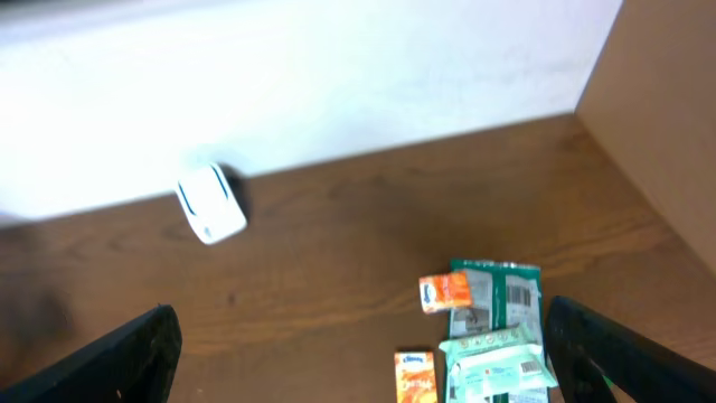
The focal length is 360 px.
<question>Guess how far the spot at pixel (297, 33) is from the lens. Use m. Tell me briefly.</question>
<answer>0.547 m.</answer>
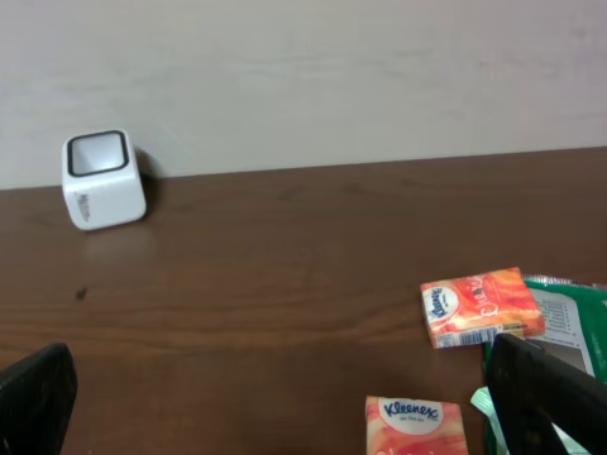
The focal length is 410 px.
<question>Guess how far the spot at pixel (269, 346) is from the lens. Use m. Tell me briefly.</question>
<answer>0.321 m.</answer>
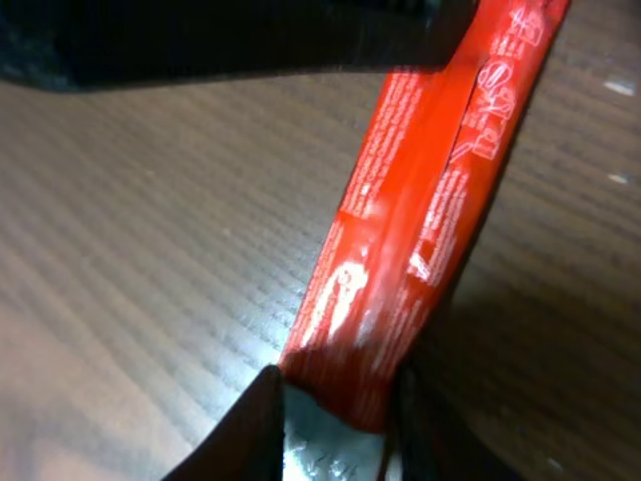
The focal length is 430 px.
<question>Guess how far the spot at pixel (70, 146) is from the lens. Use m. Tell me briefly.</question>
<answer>0.137 m.</answer>
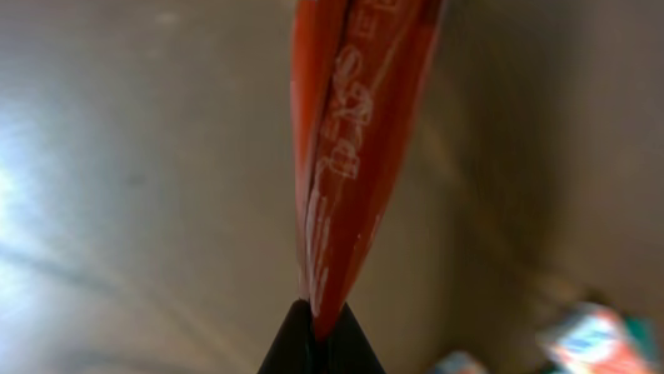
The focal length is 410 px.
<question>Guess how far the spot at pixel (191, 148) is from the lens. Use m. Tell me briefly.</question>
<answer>0.217 m.</answer>
